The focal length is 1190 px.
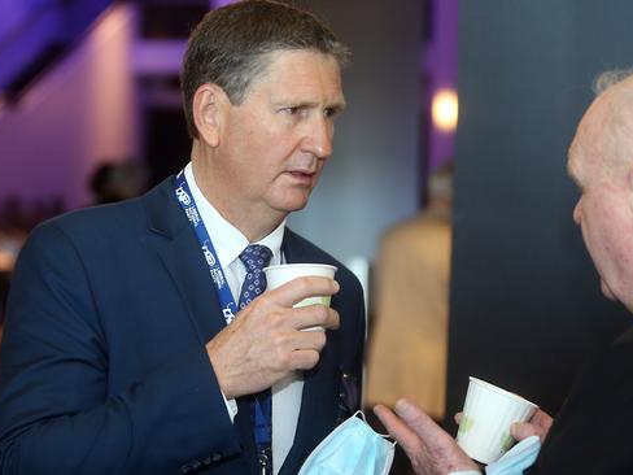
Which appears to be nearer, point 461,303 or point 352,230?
point 461,303

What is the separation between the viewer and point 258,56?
2363 mm

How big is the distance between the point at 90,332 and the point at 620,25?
1.46 meters

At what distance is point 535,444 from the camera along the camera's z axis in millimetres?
2058

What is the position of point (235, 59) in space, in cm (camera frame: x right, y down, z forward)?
(-16, -36, 237)

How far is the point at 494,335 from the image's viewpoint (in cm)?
300

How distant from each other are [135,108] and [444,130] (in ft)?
16.0

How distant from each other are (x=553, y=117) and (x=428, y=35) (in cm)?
950

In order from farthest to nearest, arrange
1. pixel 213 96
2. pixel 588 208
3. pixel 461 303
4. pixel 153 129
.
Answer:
1. pixel 153 129
2. pixel 461 303
3. pixel 213 96
4. pixel 588 208

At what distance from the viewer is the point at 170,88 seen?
1529 centimetres

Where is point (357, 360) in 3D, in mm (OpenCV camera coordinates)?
(90, 269, 2612)

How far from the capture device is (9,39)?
1246 centimetres

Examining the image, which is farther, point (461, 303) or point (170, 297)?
point (461, 303)

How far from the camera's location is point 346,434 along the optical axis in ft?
7.09

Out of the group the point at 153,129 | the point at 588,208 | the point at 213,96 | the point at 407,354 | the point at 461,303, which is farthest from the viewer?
the point at 153,129

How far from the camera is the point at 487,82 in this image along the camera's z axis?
294 cm

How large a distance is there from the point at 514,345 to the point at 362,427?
926 mm

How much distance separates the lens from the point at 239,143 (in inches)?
93.9

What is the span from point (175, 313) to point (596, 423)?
871 mm

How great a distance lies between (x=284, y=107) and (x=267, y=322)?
1.69 ft

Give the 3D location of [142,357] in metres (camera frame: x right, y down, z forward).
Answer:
(-0.33, 0.23, 2.23)

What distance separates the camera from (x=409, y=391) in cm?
550

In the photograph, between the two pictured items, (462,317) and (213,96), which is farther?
(462,317)
